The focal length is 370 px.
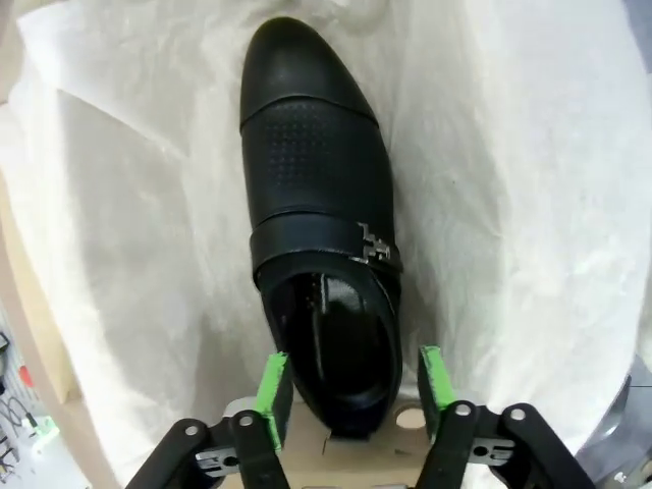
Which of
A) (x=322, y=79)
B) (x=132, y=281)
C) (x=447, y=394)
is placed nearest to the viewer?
(x=447, y=394)

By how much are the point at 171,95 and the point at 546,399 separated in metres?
0.299

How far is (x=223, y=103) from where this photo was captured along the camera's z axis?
10.07 inches

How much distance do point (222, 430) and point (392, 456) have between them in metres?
0.166

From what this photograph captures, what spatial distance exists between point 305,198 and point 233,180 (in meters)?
0.129

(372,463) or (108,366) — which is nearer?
(108,366)

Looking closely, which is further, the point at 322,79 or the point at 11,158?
the point at 11,158

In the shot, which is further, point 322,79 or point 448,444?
point 322,79

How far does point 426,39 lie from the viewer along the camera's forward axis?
5.24 inches

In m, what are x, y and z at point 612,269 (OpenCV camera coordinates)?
(0.140, 0.008, 0.140)

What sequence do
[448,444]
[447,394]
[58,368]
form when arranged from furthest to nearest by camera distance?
[58,368] → [447,394] → [448,444]

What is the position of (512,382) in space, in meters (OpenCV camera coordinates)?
(0.091, 0.063, 0.155)

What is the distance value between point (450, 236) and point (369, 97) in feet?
0.418

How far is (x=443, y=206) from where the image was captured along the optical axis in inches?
6.66

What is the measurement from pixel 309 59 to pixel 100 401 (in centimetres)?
22.3

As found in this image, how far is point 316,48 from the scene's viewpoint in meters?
0.163

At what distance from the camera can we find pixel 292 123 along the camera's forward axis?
0.517 feet

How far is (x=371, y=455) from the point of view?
0.222 m

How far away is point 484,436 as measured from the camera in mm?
87

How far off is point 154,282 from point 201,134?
0.120 metres

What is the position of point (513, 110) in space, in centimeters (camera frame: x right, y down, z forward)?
(7.6, -5.7, 12.7)

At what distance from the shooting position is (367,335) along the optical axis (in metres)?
0.181

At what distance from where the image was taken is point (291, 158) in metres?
0.158
